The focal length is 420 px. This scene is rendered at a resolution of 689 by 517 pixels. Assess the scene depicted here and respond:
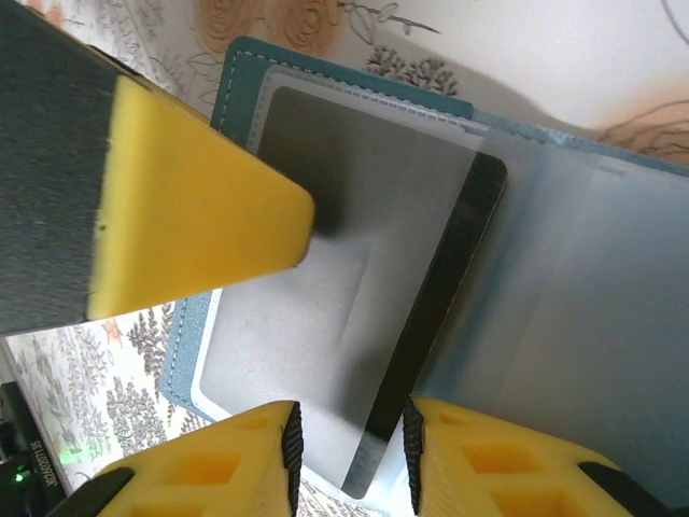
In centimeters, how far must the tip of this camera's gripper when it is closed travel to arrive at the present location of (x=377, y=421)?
1.4

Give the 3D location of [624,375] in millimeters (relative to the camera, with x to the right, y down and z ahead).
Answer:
(51, 22, 77)

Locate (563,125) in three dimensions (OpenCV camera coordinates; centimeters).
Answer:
(4.2, -2.6, 8.1)

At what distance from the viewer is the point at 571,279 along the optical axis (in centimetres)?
8.2

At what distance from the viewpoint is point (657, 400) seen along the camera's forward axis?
74 mm

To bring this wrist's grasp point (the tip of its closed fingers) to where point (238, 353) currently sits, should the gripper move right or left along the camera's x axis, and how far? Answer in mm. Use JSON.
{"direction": "left", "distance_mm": 34}

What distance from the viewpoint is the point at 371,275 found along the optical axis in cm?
10.1

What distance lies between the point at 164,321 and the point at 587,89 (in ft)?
0.579

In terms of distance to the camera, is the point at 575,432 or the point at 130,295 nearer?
the point at 130,295

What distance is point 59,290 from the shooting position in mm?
60

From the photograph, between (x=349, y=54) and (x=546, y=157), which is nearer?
(x=546, y=157)

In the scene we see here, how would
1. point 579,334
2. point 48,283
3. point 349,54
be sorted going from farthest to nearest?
point 349,54
point 579,334
point 48,283

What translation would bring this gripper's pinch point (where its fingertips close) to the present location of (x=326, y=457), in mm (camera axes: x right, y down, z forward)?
(-7, 18, 20)

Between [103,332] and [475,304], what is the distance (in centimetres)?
21.7

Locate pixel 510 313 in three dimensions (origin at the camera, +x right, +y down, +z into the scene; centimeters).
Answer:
(3.5, 1.2, 8.9)

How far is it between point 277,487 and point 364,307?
46 mm

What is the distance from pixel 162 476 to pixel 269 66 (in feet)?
0.316

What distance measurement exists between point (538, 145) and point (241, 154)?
5.7 centimetres

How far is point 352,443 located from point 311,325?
3.2 cm

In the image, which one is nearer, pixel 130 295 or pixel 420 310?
pixel 130 295

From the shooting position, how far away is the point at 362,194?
0.100 metres

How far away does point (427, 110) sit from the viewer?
9.0 cm

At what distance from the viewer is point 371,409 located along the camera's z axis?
0.344ft

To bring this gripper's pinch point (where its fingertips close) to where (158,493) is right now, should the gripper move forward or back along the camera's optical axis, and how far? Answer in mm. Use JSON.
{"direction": "back", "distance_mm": 36}

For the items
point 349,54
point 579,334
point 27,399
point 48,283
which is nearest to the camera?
point 48,283

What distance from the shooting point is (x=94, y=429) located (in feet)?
0.832

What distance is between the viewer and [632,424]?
0.077 meters
